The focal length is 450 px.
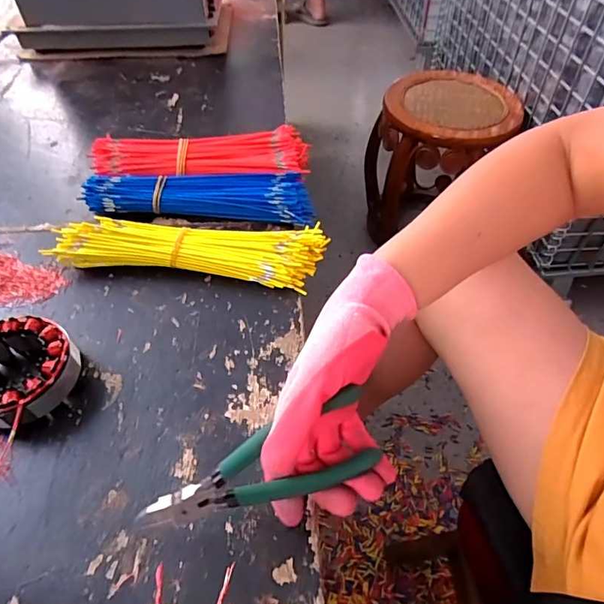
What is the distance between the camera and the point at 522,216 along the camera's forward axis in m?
0.321

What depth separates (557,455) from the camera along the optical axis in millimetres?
405

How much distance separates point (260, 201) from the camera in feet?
1.636

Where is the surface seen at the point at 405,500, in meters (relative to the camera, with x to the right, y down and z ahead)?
(0.197, 0.378, 0.845)

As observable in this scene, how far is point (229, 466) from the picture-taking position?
270 mm

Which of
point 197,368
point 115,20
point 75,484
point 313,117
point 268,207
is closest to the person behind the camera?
point 75,484

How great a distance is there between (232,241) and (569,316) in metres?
0.339

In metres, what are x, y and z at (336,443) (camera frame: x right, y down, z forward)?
(0.024, 0.100, 0.316)

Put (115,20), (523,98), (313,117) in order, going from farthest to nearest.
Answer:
(313,117), (523,98), (115,20)

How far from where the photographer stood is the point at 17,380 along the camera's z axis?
15.56 inches

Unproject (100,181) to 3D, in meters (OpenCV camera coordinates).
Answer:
(-0.223, -0.134, 0.504)

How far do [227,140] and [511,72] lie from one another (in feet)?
2.801

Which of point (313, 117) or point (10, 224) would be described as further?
point (313, 117)

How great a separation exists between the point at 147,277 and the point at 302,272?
0.157 m

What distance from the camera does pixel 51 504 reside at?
324 mm

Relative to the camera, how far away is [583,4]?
819 millimetres

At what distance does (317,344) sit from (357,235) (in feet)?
3.536

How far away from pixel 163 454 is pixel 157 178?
311 mm

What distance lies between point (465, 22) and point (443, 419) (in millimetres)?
1103

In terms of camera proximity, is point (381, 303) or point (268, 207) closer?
point (381, 303)

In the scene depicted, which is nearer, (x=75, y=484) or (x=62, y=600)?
(x=62, y=600)

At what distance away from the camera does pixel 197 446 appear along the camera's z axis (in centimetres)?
34.5

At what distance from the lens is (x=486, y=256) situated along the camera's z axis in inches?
12.85
